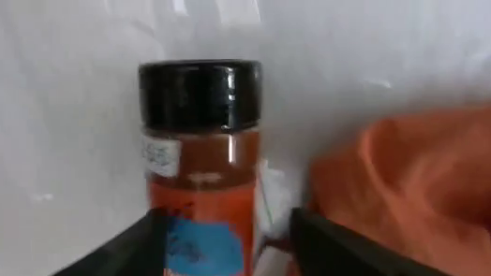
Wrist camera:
### How far are the fingers' ends from the black cap?
4.7cm.

